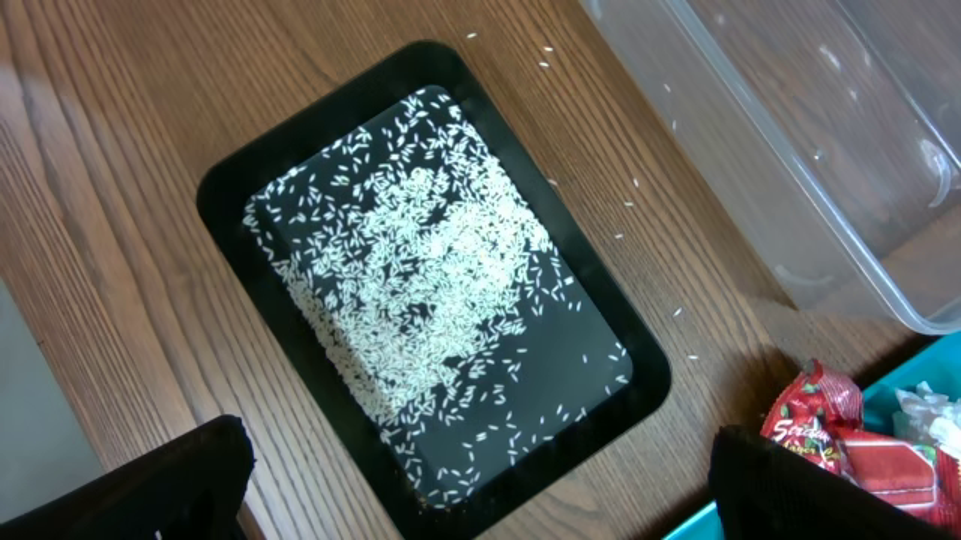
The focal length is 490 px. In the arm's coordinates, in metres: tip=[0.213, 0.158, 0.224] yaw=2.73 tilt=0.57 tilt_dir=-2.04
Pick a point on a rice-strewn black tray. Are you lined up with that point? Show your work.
Rice-strewn black tray: pixel (521, 435)
Spot straight below the gripper: (466, 359)
Gap right in the picture ≈ 0.036 m
Gap up in the picture ≈ -0.050 m
Picture right, in the arm's axes = (cos(yaw), sin(yaw)) = (cos(2.73), sin(2.73)) = (-0.916, 0.400)
Picture up, in the arm's axes = (-sin(yaw), cos(yaw)) = (-0.400, -0.916)
Move = gap right × picture right + gap up × picture up = 0.036 × (-0.916, 0.400) + (-0.050) × (-0.400, -0.916) = (-0.013, 0.060) m
New position = tip + move = (0.213, 0.158) + (-0.013, 0.060) = (0.200, 0.218) m
Length of the move = √((-0.013)² + 0.060²) = 0.061 m
Lined up (within 0.02 m)? 0.061 ≥ 0.02, so no
